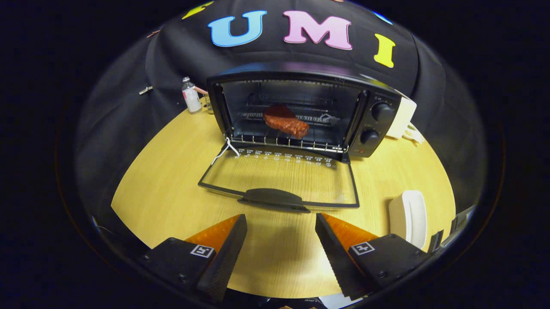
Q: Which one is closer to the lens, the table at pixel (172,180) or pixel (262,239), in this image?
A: Pixel (262,239)
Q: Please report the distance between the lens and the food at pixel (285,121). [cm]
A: 24.1 centimetres
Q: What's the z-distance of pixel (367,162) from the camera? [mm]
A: 278 millimetres
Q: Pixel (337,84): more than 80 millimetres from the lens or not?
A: Yep
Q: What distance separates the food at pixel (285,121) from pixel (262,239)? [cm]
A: 22.6 centimetres
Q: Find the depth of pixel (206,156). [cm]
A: 30.9 centimetres
